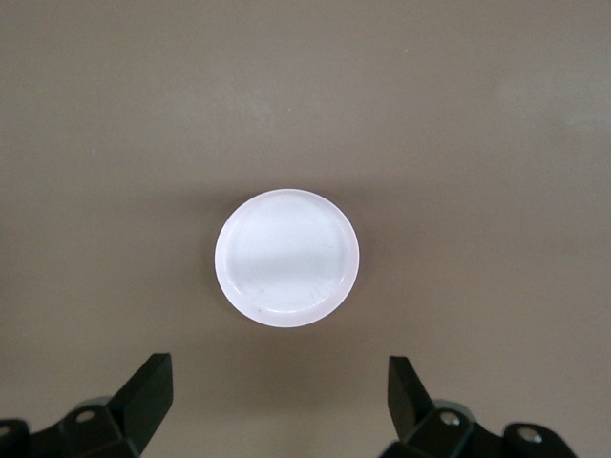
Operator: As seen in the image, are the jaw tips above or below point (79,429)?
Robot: above
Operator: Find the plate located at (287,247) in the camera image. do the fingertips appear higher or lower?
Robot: lower
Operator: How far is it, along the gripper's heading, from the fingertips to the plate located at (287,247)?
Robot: 0.325 metres
